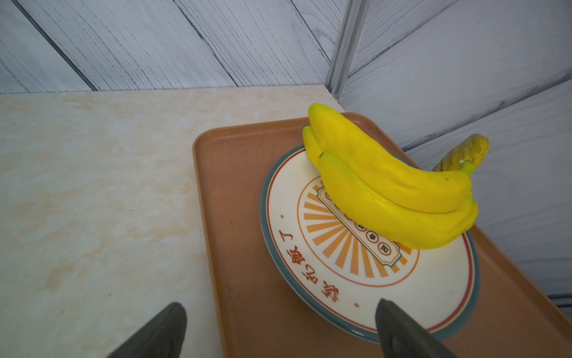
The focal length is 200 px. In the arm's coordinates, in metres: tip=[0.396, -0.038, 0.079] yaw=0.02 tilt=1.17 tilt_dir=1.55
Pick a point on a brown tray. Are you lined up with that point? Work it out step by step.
Brown tray: at (269, 325)
Where the gripper would land if it went straight down: (274, 324)
Error right in the image: about -0.004 m
Error up in the image: about -0.001 m
Image right, in the arm's axes = (cos(yaw), sin(yaw)) = (cos(0.02), sin(0.02)) = (1.000, 0.020)
Image up, in the arm's axes = (-sin(yaw), cos(yaw)) = (-0.020, 1.000)
Move = error right * image right + error up * image up = -0.004 * (1.000, 0.020) + (-0.001) * (-0.020, 1.000) = (-0.004, -0.001) m
Target = tip + move = (0.396, -0.038) + (-0.004, -0.001) = (0.392, -0.039) m
Length of the move = sqrt((-0.004)^2 + (-0.001)^2) = 0.004 m
Lined up (within 0.02 m)? 0.004 < 0.02, so yes
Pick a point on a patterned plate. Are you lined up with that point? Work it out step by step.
Patterned plate: at (342, 266)
Where the gripper would land if it went straight down: (274, 324)
Error right in the image: about 0.054 m
Error up in the image: about 0.037 m
Image right, in the arm's axes = (cos(yaw), sin(yaw)) = (cos(0.02), sin(0.02)) = (1.000, 0.020)
Image up, in the arm's axes = (-sin(yaw), cos(yaw)) = (-0.020, 1.000)
Move = error right * image right + error up * image up = 0.054 * (1.000, 0.020) + 0.037 * (-0.020, 1.000) = (0.053, 0.038) m
Target = tip + move = (0.396, -0.038) + (0.053, 0.038) = (0.449, 0.000) m
Length of the move = sqrt(0.053^2 + 0.038^2) = 0.065 m
Lined up (within 0.02 m)? 0.065 >= 0.02, so no
